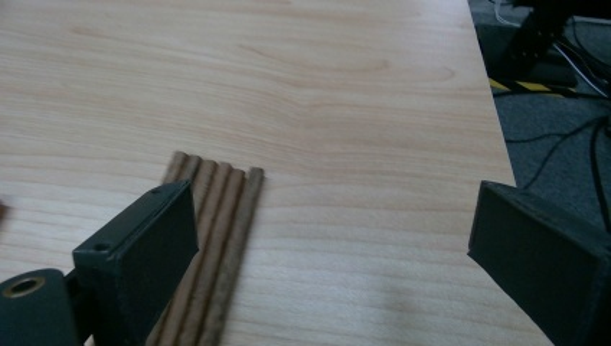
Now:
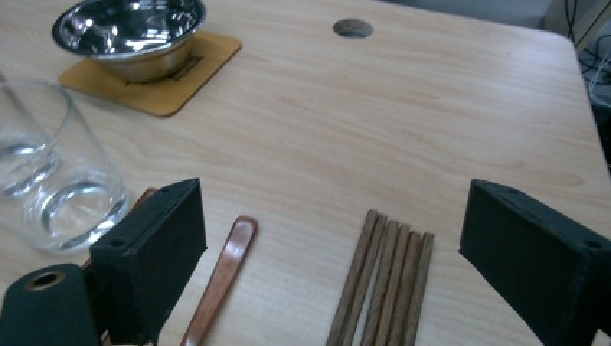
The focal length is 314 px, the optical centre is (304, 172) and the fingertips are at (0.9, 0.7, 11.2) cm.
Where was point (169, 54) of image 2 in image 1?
out of view
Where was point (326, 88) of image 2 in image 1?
[141, 10]
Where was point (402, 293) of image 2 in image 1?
[209, 257]
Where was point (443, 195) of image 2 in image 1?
[285, 116]
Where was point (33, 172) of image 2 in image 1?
out of view
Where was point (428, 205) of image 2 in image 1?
[264, 133]
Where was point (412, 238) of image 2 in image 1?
[232, 179]
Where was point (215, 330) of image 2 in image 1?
out of view
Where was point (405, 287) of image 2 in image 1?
[215, 249]
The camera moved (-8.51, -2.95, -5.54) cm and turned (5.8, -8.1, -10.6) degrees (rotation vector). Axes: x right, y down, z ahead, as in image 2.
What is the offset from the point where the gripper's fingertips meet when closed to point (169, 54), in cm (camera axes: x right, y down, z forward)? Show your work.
Match in image 1: out of view, so can't triangulate
Estimated depth ~ 28.1 cm
Right of the camera ~ -12.2 cm
Down from the camera ~ -10.7 cm
Offset = (right, down, depth) - fingertips = (-12.2, -10.7, 28.1) - (0.9, 0.7, 11.2) = (-13.1, -11.4, 16.9) cm
Is that point where the fingertips would close? no
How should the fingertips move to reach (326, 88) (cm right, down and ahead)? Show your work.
Match in image 1: (141, 10)
Lens distortion: small
Corrected for the turn = (141, 10) rotated by (-5.8, 8.1, 10.6) degrees = (226, 35)
Parallax in x = 226 - 326 = -100 px
Pixels from centre = 226 - 304 = -78 px
Depth = (focal length * move right - pixels from centre * move ahead) / parallax = (314 * (-8.51) - (-78) * (-5.54)) / (-100) = (-2672.14 - 432.12) / (-100) = -3104.26 / (-100) = 31.0 cm
Right of the camera = (x - centre x) * depth / focal length = (326 - 304) * 31.0 / 314 = 2.2 cm
Down from the camera = (y - centre y) * depth / focal length = (88 - 172) * 31.0 / 314 = -8.3 cm
Offset = (right, down, depth) - fingertips = (2.2, -8.3, 31.0) - (0.9, 0.7, 11.2) = (1.3, -9.0, 19.8) cm
Is that point where the fingertips would close? no
